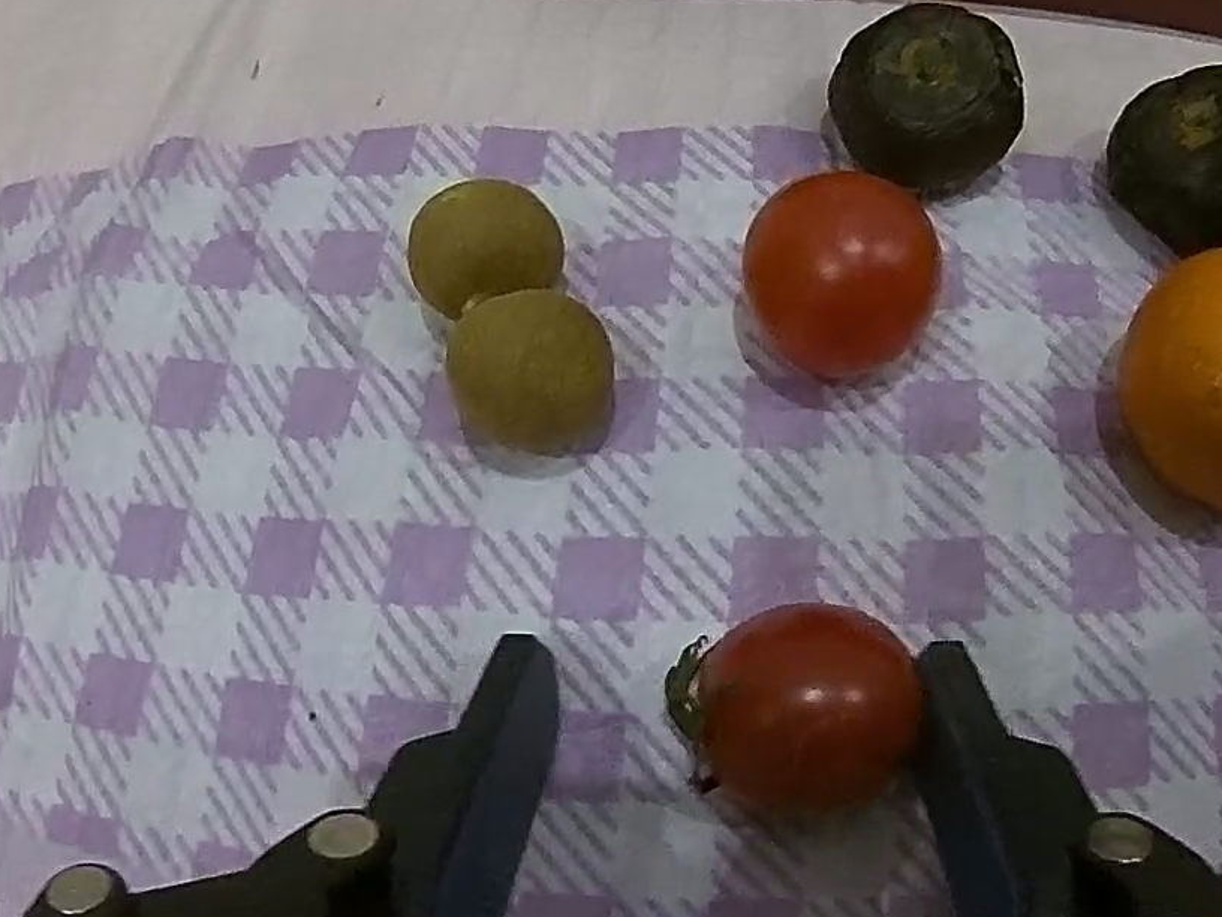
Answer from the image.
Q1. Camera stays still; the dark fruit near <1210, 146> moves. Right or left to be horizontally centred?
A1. left

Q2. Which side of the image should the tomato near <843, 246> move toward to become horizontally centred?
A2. left

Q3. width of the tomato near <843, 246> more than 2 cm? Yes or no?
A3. yes

